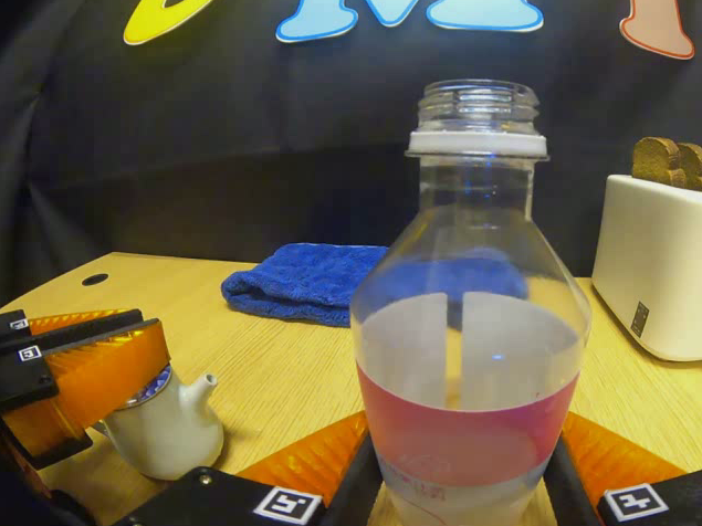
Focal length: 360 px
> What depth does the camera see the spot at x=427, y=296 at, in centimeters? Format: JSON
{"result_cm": 7.3}
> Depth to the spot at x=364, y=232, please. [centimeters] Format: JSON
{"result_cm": 45.9}
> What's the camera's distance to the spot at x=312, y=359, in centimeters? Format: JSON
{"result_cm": 28.1}
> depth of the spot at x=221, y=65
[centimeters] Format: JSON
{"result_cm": 42.8}
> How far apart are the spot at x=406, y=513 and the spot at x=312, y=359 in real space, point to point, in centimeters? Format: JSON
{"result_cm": 18.7}
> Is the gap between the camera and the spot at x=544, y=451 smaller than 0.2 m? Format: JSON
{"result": true}
